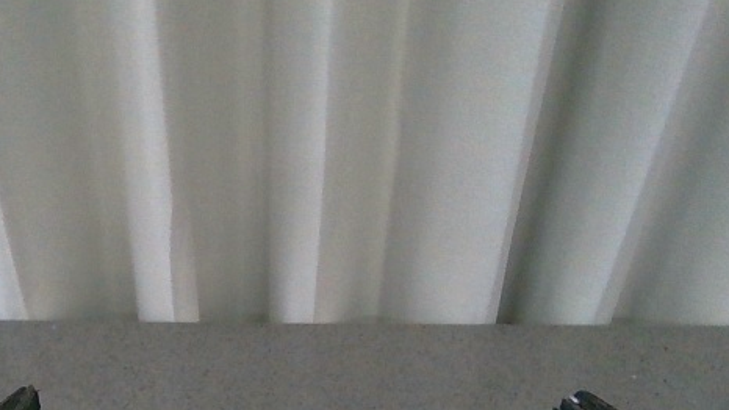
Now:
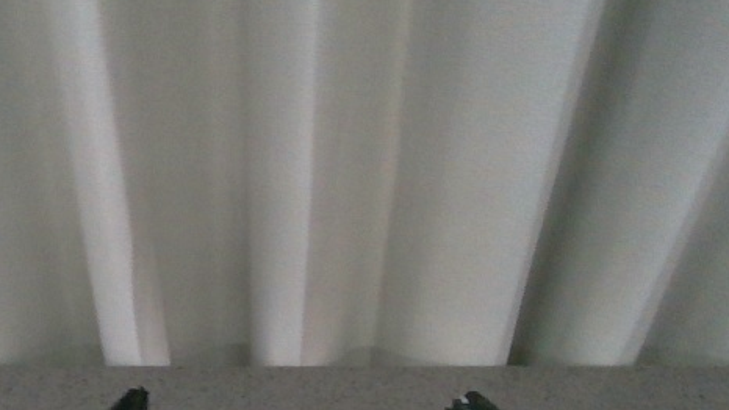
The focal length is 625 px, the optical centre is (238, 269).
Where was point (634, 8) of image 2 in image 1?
[593, 10]
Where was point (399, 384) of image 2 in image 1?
[401, 337]
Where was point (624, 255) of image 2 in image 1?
[594, 223]
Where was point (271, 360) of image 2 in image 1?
[288, 317]
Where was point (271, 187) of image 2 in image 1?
[291, 160]
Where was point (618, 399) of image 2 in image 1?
[592, 350]
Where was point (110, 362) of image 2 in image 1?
[146, 318]
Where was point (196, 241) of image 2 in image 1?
[225, 210]
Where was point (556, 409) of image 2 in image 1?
[537, 356]
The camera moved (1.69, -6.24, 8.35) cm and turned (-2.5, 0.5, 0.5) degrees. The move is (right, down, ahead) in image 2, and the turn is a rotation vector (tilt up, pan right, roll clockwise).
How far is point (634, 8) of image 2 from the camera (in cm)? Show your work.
Match in image 1: (593, 10)
Lens distortion: small
With the camera's turn undone = (593, 10) rotated by (2.5, -0.5, -0.5) degrees = (590, -24)
Parallax in x = 590 - 634 = -44 px
Pixels from centre = 590 - 238 = 352 px
Depth = (focal length * move right - pixels from centre * move ahead) / parallax = (625 * 1.69 - 352 * 8.35) / (-44) = (1056.25 - 2939.2) / (-44) = -1882.95 / (-44) = 42.8 cm
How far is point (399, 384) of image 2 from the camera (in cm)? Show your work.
Match in image 1: (401, 337)
Lens distortion: small
With the camera's turn undone = (401, 337) rotated by (2.5, -0.5, -0.5) degrees = (395, 308)
Parallax in y = 308 - 384 = -76 px
Pixels from centre = 308 - 269 = 39 px
Depth = (focal length * move down - pixels from centre * move ahead) / parallax = (625 * (-6.24) - 39 * 8.35) / (-76) = (-3900 - 325.65) / (-76) = -4225.65 / (-76) = 55.6 cm
